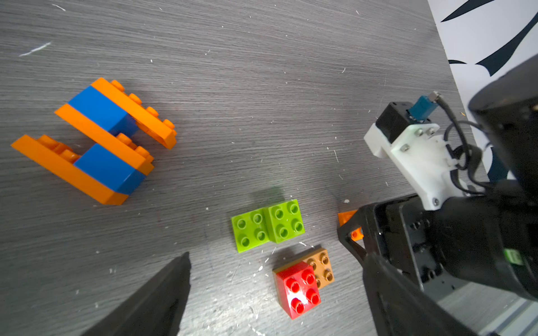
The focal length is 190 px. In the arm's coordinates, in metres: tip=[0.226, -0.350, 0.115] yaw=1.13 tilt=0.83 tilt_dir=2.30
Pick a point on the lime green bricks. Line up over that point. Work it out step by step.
Lime green bricks: pixel (267, 225)
Spot straight below the gripper: (233, 245)
Offset right in the image ≈ 0.029 m
Offset up in the image ≈ 0.017 m
Image right, in the arm's axes = (cos(yaw), sin(yaw)) = (cos(1.13), sin(1.13)) = (0.427, 0.904)
Image up, in the arm's axes = (-sin(yaw), cos(yaw)) = (-0.904, 0.427)
Move = offset right · image right + offset up · image up = 0.029 · (0.427, 0.904) + 0.017 · (-0.904, 0.427) = (-0.003, 0.033) m
New position = tip + move = (0.226, -0.350) + (-0.003, 0.033) = (0.223, -0.317) m
Length of the move = √((-0.003)² + 0.033²) = 0.033 m
Lined up before the move (within 0.02 m)? 0.033 ≥ 0.02, so no
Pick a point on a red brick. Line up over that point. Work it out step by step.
Red brick: pixel (300, 288)
Spot straight below the gripper: (233, 245)
Offset right in the image ≈ 0.057 m
Offset up in the image ≈ -0.034 m
Image right, in the arm's axes = (cos(yaw), sin(yaw)) = (cos(1.13), sin(1.13)) = (0.427, 0.904)
Image up, in the arm's axes = (-sin(yaw), cos(yaw)) = (-0.904, 0.427)
Move = offset right · image right + offset up · image up = 0.057 · (0.427, 0.904) + (-0.034) · (-0.904, 0.427) = (0.055, 0.037) m
New position = tip + move = (0.226, -0.350) + (0.055, 0.037) = (0.281, -0.313) m
Length of the move = √(0.055² + 0.037²) = 0.066 m
Lined up before the move (within 0.02 m)? 0.066 ≥ 0.02, so no
